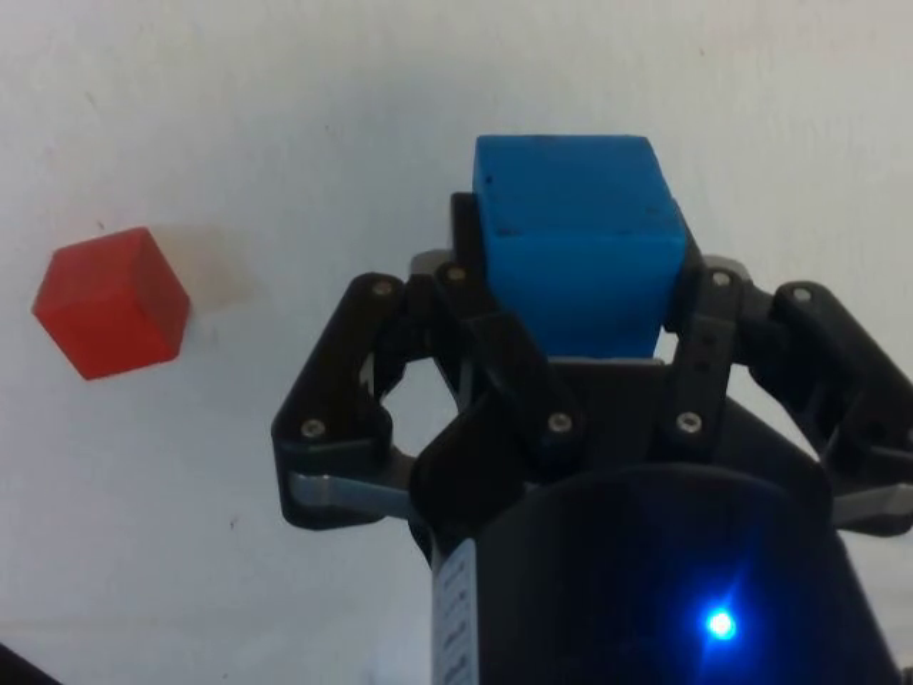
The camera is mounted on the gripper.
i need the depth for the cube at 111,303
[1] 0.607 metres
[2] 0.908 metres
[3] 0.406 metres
[3] 0.406 metres
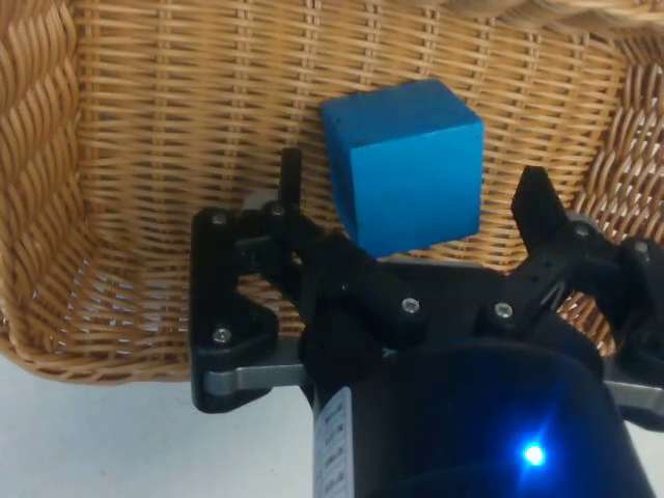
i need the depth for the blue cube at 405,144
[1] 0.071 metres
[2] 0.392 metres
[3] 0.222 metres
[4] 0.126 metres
[3] 0.222 metres
